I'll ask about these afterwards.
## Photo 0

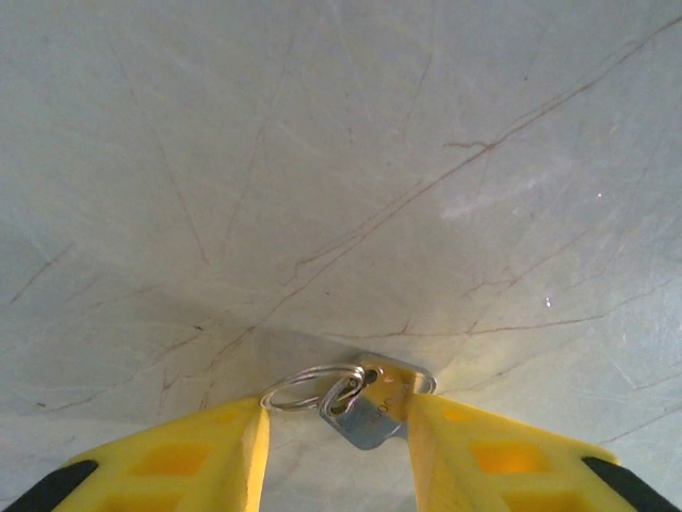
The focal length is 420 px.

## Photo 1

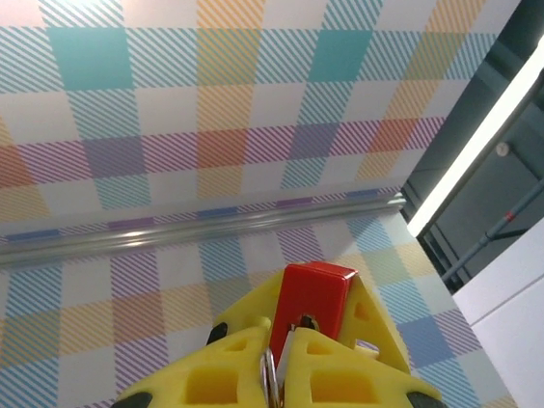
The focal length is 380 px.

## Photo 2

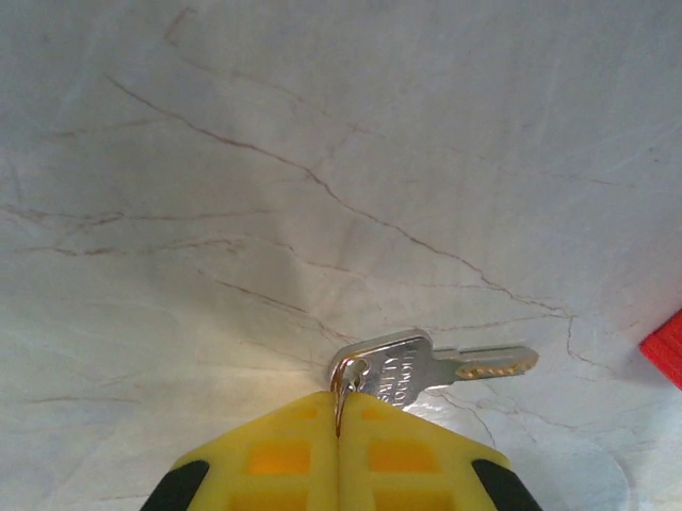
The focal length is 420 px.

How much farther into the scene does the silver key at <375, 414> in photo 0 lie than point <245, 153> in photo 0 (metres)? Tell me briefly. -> 0.032 metres behind.
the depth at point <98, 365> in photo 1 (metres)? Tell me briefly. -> Estimated at 0.637 metres.
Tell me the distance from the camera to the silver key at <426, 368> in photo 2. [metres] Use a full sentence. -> The camera is 0.100 metres from the silver key at <426, 368> in photo 2.
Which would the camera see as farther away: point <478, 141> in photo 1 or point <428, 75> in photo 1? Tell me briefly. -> Point <478, 141> in photo 1 is farther.
